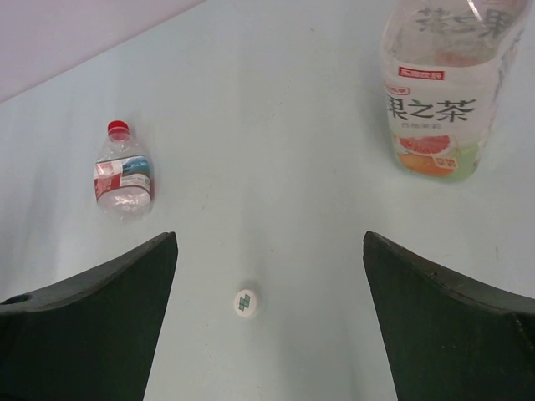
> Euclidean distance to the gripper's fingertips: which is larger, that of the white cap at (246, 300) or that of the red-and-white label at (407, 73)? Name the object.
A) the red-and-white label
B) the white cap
B
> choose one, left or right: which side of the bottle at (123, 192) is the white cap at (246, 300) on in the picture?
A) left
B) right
B
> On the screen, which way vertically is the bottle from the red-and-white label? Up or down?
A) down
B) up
A
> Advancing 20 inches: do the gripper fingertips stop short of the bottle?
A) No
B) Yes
A
